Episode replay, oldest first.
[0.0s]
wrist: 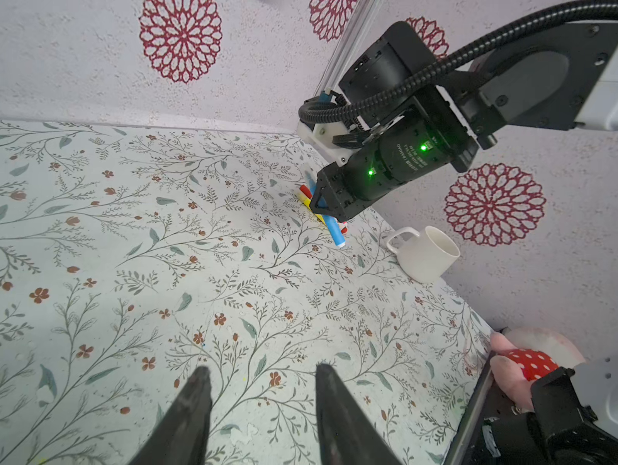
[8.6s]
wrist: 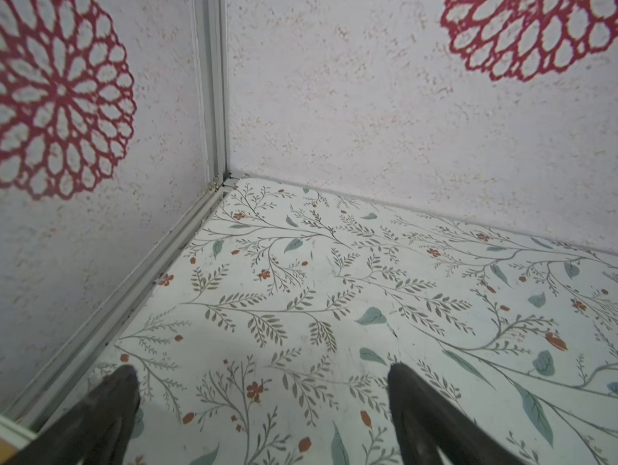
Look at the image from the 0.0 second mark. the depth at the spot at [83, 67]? 403 mm.
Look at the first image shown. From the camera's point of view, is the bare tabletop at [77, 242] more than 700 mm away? No.
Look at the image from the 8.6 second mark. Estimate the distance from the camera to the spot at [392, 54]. 362 mm.
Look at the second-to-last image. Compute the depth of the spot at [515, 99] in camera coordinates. 206 mm.
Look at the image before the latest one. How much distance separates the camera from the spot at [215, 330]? 314 mm.
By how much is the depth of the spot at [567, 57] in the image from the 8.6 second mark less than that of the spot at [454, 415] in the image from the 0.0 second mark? 79 mm.
